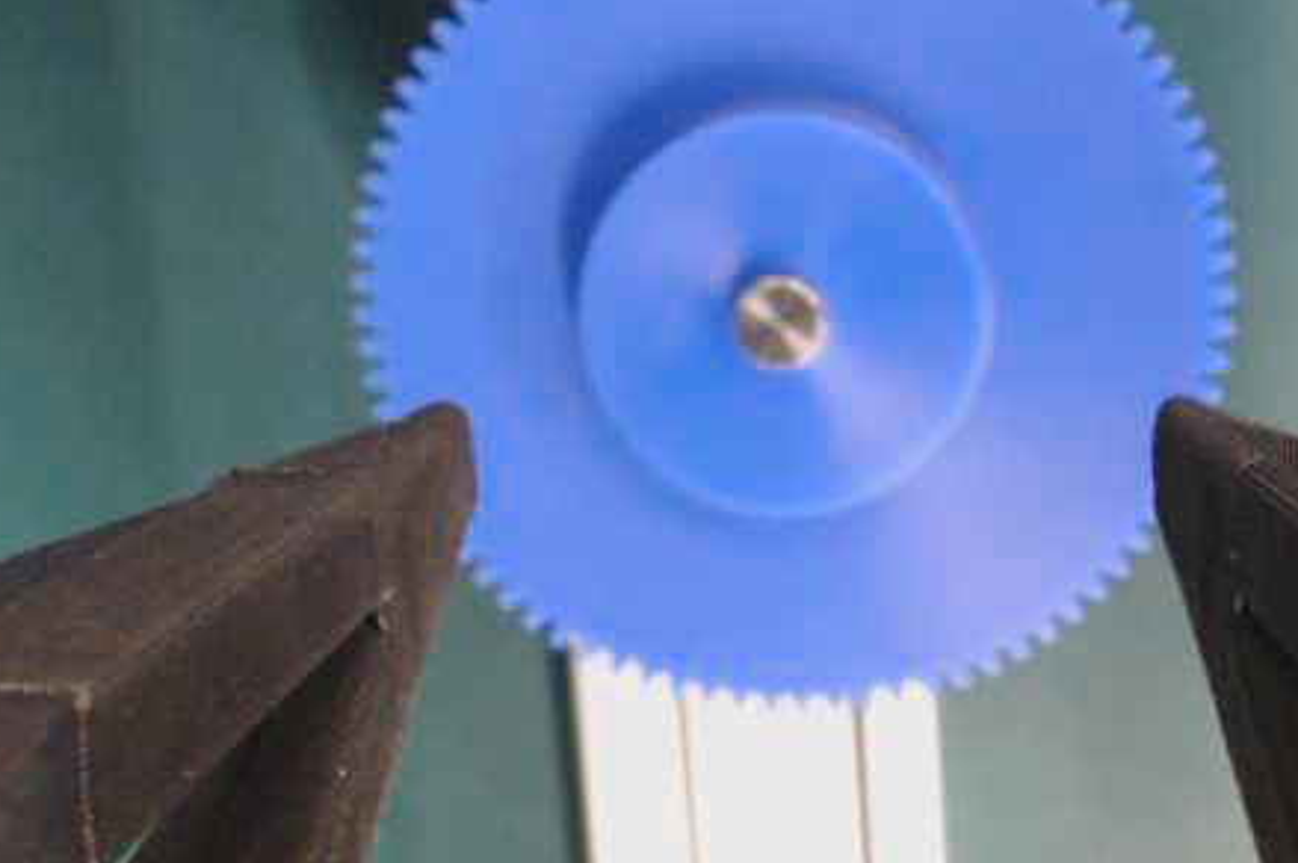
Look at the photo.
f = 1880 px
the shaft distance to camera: 246 mm.
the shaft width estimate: 12 mm.
